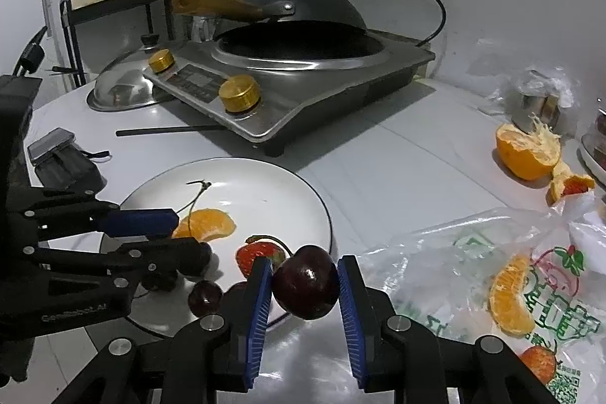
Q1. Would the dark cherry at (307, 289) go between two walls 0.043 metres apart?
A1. yes

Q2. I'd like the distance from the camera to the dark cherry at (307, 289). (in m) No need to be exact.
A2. 0.11 metres

